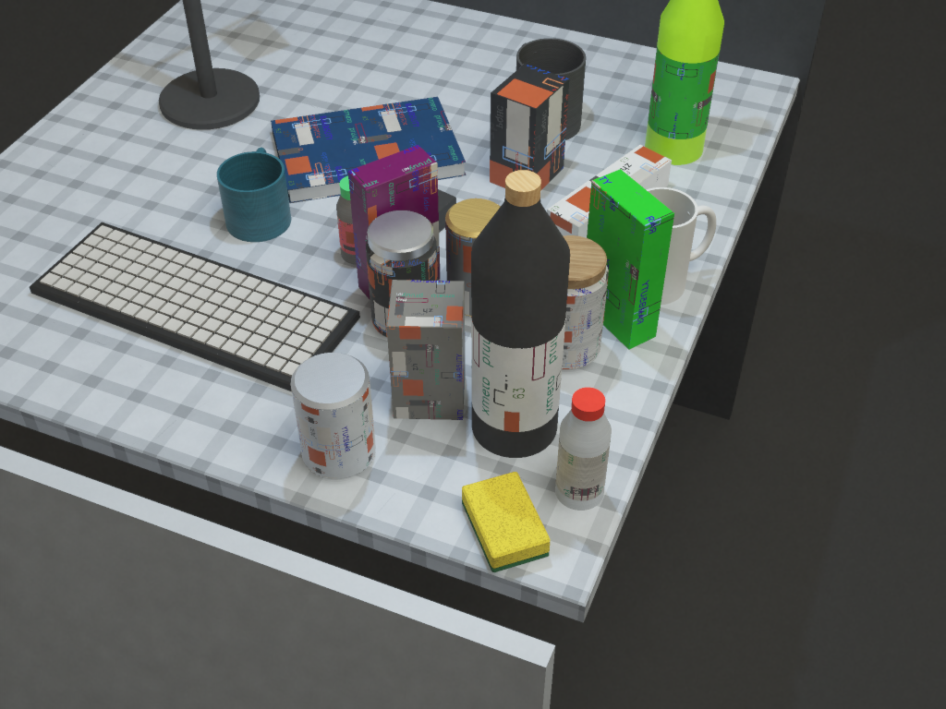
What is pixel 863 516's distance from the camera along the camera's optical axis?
2.04 metres

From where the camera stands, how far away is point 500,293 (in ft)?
3.41

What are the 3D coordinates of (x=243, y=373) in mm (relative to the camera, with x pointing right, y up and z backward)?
(-245, -20, -1273)

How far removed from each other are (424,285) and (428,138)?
0.42 metres

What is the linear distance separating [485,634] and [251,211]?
681 millimetres

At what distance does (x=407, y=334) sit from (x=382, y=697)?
0.34 meters

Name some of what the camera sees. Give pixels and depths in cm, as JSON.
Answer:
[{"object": "sponge", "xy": [505, 522], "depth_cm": 110.6}, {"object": "book", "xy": [360, 142], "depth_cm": 153.7}]

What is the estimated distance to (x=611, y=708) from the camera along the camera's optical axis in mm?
1785

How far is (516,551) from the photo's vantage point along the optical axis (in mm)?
1085

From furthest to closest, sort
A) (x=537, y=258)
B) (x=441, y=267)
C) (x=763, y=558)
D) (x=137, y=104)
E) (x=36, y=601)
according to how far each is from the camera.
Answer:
(x=763, y=558) → (x=137, y=104) → (x=441, y=267) → (x=36, y=601) → (x=537, y=258)

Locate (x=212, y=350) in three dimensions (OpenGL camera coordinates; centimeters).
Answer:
(-28.0, 0.4, -128.1)

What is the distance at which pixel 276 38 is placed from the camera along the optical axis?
1.76 m

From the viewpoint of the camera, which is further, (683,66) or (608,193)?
(683,66)

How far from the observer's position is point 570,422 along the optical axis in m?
1.08

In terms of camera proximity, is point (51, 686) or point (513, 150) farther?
point (513, 150)

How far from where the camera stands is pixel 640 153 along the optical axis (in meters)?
1.49

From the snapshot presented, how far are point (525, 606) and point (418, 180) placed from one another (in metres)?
0.88

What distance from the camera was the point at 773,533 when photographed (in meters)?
2.01
